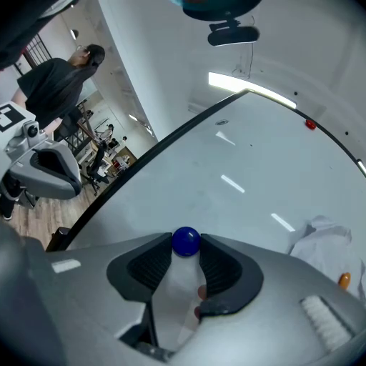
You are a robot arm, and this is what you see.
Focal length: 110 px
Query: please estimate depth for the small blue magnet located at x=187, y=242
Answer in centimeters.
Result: 9.8
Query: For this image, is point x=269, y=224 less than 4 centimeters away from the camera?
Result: No.
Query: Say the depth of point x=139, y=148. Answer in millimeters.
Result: 4828
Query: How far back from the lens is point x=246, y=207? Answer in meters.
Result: 0.107
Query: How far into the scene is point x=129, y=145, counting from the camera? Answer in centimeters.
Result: 461.6
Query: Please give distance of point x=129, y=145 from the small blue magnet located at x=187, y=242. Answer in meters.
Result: 5.493
